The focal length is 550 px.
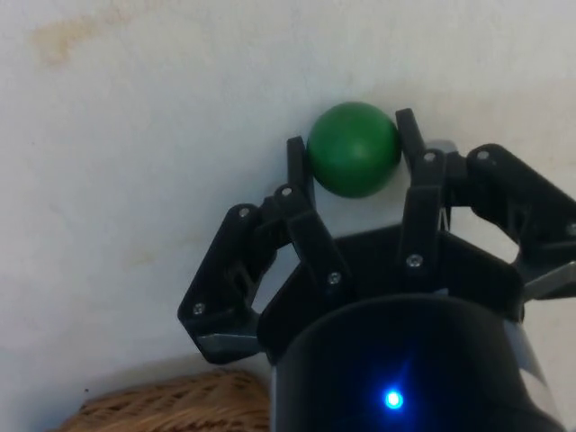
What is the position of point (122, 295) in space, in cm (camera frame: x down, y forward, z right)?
(4.2, 33.1, -10.1)

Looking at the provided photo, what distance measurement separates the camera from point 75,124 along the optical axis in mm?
282

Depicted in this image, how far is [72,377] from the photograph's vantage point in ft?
1.196

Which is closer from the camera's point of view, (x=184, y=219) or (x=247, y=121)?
(x=247, y=121)

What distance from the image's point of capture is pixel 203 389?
326 mm

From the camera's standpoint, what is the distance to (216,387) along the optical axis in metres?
0.327

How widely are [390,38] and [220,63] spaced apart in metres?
0.080

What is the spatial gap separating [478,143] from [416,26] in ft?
0.216

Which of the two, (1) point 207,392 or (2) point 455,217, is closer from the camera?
(2) point 455,217

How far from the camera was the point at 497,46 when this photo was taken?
251 millimetres

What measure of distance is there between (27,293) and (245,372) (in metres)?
0.142

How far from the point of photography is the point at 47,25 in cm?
25.9

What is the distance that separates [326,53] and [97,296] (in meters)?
0.197

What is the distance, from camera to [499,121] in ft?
0.877

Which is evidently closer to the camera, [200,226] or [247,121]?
[247,121]

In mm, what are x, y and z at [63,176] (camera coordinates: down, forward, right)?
(-26, 296, -122)

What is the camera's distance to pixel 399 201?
0.289 m
